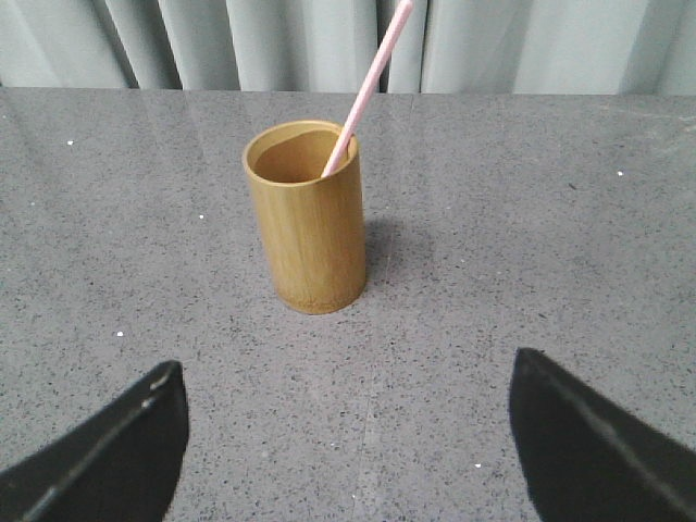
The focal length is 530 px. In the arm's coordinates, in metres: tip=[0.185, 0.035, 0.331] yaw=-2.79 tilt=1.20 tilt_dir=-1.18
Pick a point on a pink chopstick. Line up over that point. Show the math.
Pink chopstick: pixel (370, 82)
Spot straight below the gripper: below the image
Error right in the image: about 0.007 m
Error up in the image: about 0.266 m
Image right, in the arm's axes = (cos(yaw), sin(yaw)) = (cos(-2.79), sin(-2.79)) = (-0.939, -0.344)
Image up, in the arm's axes = (-sin(yaw), cos(yaw)) = (0.344, -0.939)
Move = error right * image right + error up * image up = 0.007 * (-0.939, -0.344) + 0.266 * (0.344, -0.939) = (0.085, -0.252) m
Target = tip + move = (0.185, 0.035) + (0.085, -0.252) = (0.270, -0.217) m
Distance to move = sqrt(0.085^2 + (-0.252)^2) = 0.266 m
Lined up before moving (within 0.02 m)? 0.266 >= 0.02, so no
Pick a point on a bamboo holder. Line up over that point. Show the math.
Bamboo holder: pixel (310, 218)
Spot straight below the gripper: below the image
Error right in the image: about -0.041 m
Error up in the image: about 0.209 m
Image right, in the arm's axes = (cos(yaw), sin(yaw)) = (cos(-2.79), sin(-2.79)) = (-0.939, -0.344)
Image up, in the arm's axes = (-sin(yaw), cos(yaw)) = (0.344, -0.939)
Move = error right * image right + error up * image up = -0.041 * (-0.939, -0.344) + 0.209 * (0.344, -0.939) = (0.110, -0.182) m
Target = tip + move = (0.185, 0.035) + (0.110, -0.182) = (0.295, -0.147) m
Distance to move = sqrt(0.110^2 + (-0.182)^2) = 0.213 m
Lined up before moving (within 0.02 m)? 0.213 >= 0.02, so no
